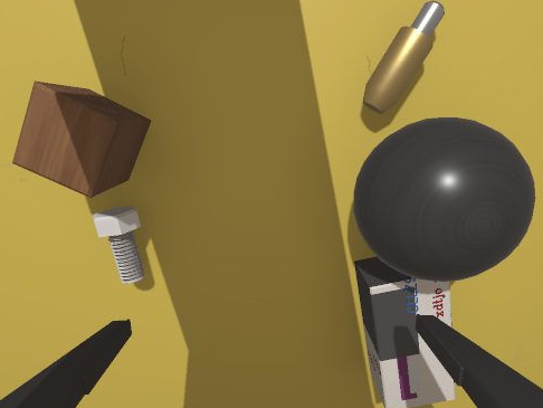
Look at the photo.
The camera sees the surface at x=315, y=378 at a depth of 19.9 cm.
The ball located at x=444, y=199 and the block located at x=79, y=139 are 12.9 cm apart.
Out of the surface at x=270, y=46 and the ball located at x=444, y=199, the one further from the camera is the surface at x=270, y=46.
